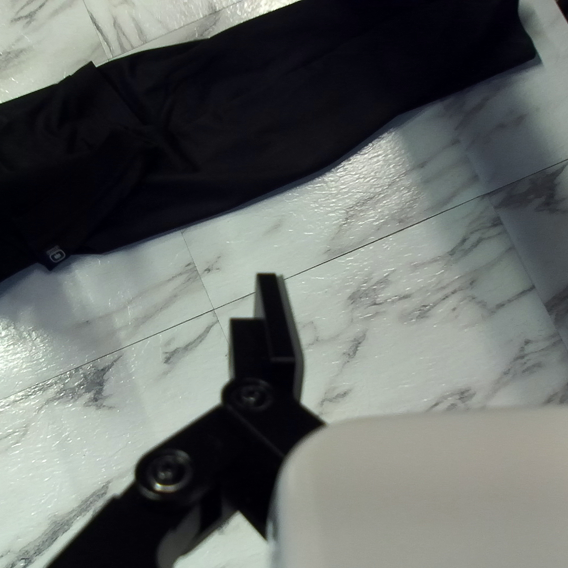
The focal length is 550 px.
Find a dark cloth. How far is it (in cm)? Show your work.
Pixel: (182, 129)
Edges: (179, 44), (227, 209)
Apparent size = sqrt((227 - 179)^2 + (209 - 44)^2) = 172 px
True size ≈ 19.2 cm
Distance from the camera = focal length * true size / apparent size = 550 * 19.2 / 172 = 61.4 cm
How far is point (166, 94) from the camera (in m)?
0.600
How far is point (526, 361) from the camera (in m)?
0.548
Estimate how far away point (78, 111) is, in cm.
60.1
